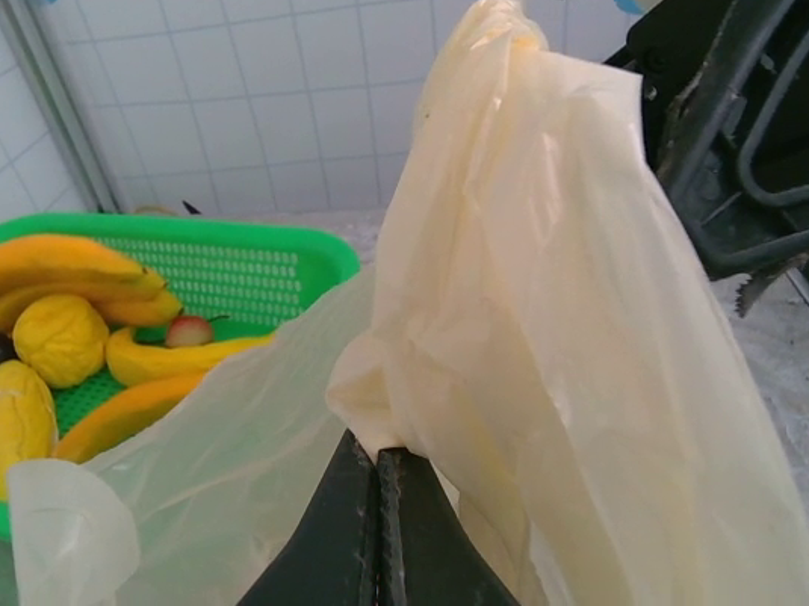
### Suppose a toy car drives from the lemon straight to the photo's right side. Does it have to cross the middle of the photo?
Yes.

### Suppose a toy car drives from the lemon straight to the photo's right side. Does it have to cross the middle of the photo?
Yes.

